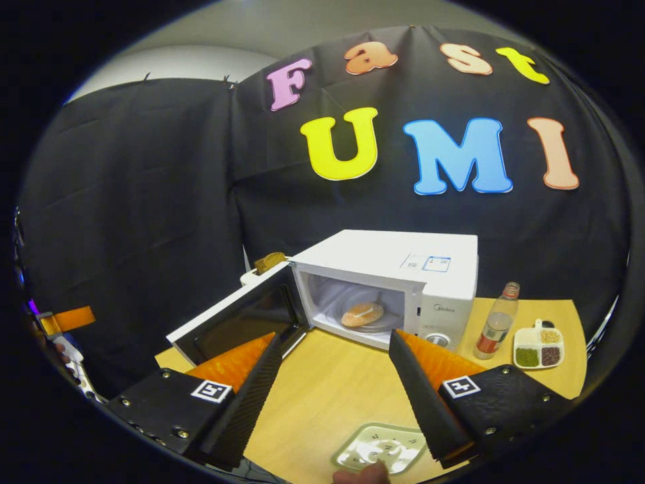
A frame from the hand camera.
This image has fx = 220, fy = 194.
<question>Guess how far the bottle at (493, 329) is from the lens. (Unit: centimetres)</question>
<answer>27.8</answer>
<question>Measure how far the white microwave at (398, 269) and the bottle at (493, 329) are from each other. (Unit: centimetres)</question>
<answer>24.3</answer>
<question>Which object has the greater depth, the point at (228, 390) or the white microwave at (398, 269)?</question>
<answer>white microwave at (398, 269)</answer>
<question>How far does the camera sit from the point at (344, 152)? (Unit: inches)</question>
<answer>29.0</answer>
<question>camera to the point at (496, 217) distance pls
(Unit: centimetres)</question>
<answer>49.3</answer>
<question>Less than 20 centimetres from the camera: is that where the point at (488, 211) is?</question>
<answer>No</answer>
